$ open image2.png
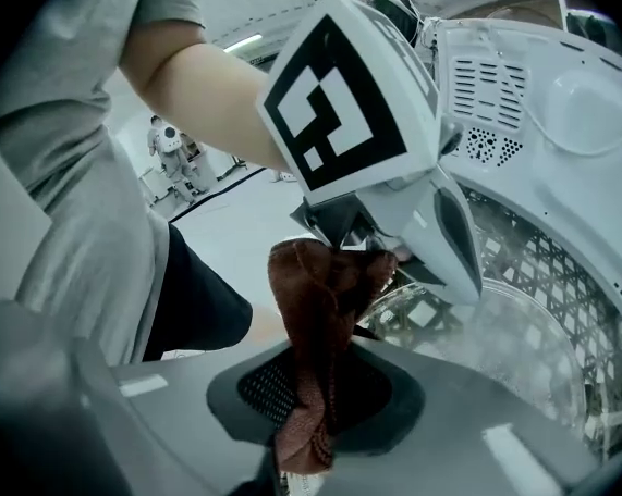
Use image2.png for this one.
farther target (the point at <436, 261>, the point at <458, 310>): the point at <458, 310>
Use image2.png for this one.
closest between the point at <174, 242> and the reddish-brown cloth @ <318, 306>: the reddish-brown cloth @ <318, 306>
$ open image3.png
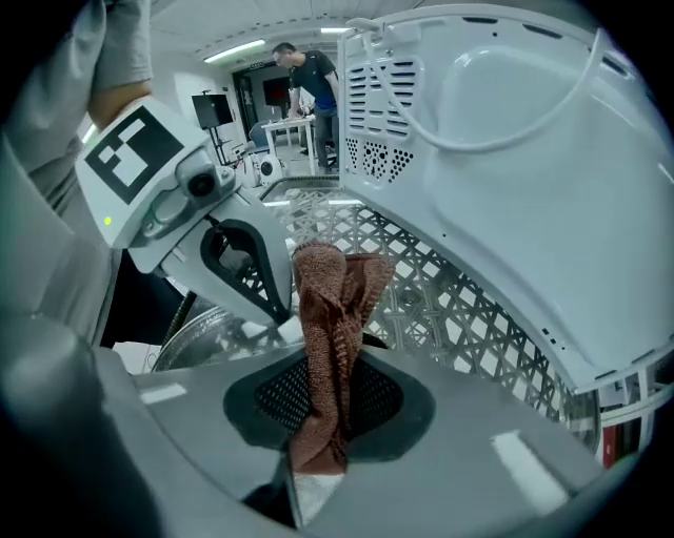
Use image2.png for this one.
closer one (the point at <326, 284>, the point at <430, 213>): the point at <326, 284>
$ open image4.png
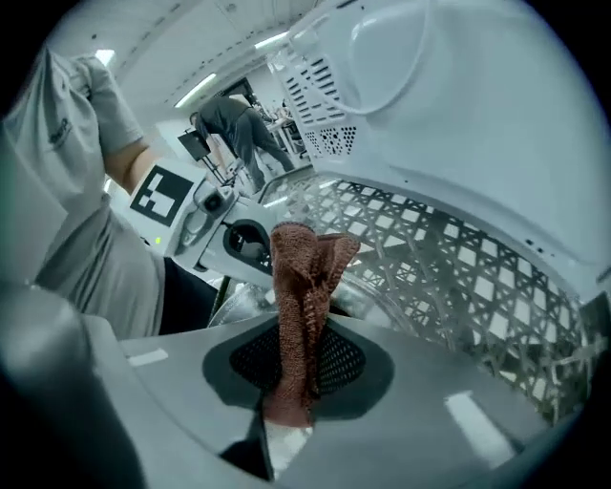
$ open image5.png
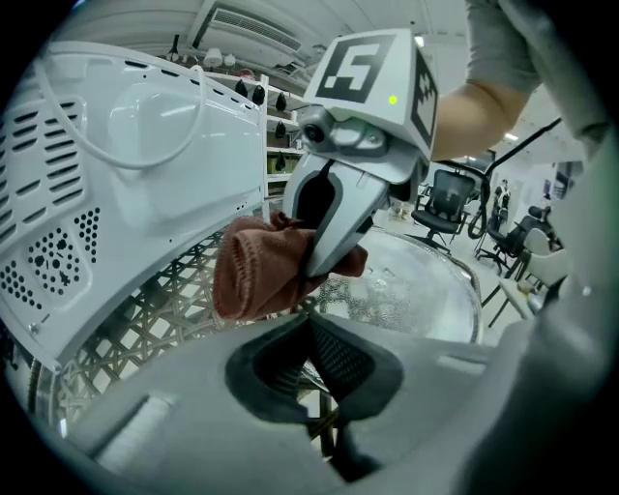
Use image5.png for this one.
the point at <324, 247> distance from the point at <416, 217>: 62in
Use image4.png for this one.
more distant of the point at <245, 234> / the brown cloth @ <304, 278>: the point at <245, 234>
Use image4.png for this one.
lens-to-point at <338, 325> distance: 3in
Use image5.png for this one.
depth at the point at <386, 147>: 4in
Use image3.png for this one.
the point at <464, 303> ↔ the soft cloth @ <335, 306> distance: 7in
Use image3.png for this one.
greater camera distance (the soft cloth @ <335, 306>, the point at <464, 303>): the point at <464, 303>
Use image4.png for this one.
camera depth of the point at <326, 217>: 10in
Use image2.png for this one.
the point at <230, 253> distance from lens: 54in
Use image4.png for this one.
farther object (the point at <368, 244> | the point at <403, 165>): the point at <368, 244>
